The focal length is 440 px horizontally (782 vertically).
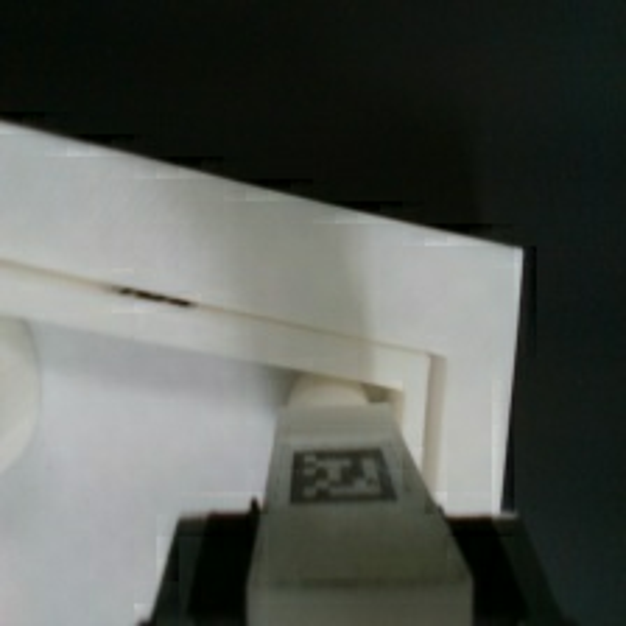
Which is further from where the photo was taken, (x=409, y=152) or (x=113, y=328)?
(x=409, y=152)

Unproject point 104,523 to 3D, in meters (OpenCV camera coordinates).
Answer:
(-0.073, 0.042, 0.152)

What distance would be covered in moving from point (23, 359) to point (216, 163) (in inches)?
2.74

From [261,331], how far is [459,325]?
5.7 centimetres

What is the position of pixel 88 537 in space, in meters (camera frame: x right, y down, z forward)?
(-0.079, 0.044, 0.152)

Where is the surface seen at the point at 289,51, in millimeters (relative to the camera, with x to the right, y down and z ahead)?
(-9, -47, 145)

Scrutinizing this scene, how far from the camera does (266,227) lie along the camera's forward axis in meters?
0.121

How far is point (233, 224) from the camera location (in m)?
0.121

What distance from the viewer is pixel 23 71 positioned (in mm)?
140

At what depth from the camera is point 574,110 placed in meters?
0.152

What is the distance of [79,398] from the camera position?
148 millimetres

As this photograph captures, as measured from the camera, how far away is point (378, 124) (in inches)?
5.87

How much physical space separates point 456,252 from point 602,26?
3.05 inches

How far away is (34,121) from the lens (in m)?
0.142

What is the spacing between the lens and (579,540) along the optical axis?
0.165 m

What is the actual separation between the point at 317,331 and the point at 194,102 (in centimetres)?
6.1

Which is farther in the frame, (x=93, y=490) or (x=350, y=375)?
(x=93, y=490)

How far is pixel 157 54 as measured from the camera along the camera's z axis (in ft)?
0.467

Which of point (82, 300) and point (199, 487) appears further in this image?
point (199, 487)

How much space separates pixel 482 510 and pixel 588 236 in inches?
2.80

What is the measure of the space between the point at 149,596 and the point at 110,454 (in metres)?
0.031
